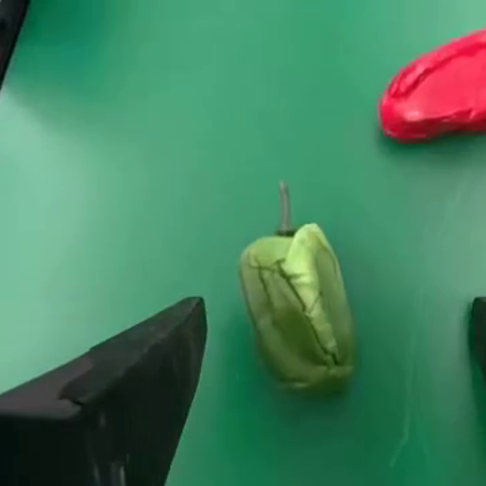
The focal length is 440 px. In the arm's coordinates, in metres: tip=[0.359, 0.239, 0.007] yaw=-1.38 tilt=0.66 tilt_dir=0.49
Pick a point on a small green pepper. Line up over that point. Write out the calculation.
Small green pepper: at (299, 307)
Where the gripper would land: (342, 318)
Gap right in the image: about -0.009 m
Gap up in the image: about 0.002 m
Image right, in the arm's axes = (cos(yaw), sin(yaw)) = (cos(-1.38), sin(-1.38)) = (0.190, -0.982)
Image up, in the arm's axes = (-sin(yaw), cos(yaw)) = (0.982, 0.190)
Move = gap right * image right + gap up * image up = -0.009 * (0.190, -0.982) + 0.002 * (0.982, 0.190) = (0.000, 0.009) m
Goal = tip + move = (0.359, 0.239) + (0.000, 0.009) = (0.359, 0.248) m
Distance to move = sqrt(0.000^2 + 0.009^2) = 0.009 m
Already lined up (within 0.02 m)? 0.009 < 0.02, so yes
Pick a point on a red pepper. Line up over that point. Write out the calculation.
Red pepper: at (466, 83)
Where the gripper would land: (342, 318)
Gap right in the image: about 0.033 m
Gap up in the image: about 0.057 m
Image right, in the arm's axes = (cos(yaw), sin(yaw)) = (cos(-1.38), sin(-1.38)) = (0.190, -0.982)
Image up, in the arm's axes = (-sin(yaw), cos(yaw)) = (0.982, 0.190)
Move = gap right * image right + gap up * image up = 0.033 * (0.190, -0.982) + 0.057 * (0.982, 0.190) = (0.062, -0.022) m
Goal = tip + move = (0.359, 0.239) + (0.062, -0.022) = (0.421, 0.217) m
Distance to move = sqrt(0.062^2 + (-0.022)^2) = 0.066 m
Already lined up (within 0.02 m)? 0.066 >= 0.02, so no
